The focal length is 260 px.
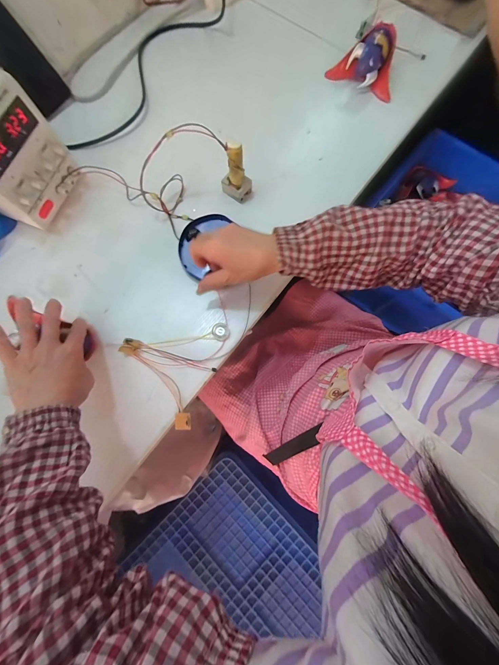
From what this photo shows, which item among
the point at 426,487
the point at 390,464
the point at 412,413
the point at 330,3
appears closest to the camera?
the point at 426,487

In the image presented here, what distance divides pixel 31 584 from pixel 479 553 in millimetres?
285

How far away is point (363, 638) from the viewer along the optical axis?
13.0 cm

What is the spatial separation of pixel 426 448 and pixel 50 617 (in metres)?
0.282

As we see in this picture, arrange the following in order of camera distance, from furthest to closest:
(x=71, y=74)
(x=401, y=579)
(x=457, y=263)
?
(x=71, y=74)
(x=457, y=263)
(x=401, y=579)

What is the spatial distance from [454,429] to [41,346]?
0.418 meters

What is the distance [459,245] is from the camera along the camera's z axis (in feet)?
0.888

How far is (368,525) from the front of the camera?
0.579 ft

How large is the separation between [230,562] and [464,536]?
70.2cm

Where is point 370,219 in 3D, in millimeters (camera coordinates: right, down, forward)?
(140, -130, 298)

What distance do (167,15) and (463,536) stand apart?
0.923 m

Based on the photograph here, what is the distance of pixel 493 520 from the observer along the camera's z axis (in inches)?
5.50

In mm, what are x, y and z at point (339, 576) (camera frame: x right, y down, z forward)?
(54, 146, 154)

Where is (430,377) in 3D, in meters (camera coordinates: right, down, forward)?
(0.175, 0.044, 0.250)

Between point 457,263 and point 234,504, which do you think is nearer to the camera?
point 457,263

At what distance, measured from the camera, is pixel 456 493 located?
0.159m

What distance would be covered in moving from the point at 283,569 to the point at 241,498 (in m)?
0.184

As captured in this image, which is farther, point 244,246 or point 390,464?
point 244,246

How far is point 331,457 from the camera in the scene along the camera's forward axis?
0.234 meters

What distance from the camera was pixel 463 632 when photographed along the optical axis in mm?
121

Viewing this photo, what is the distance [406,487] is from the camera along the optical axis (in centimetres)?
17.5

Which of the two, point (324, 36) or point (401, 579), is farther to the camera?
point (324, 36)

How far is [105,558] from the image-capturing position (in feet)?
0.712
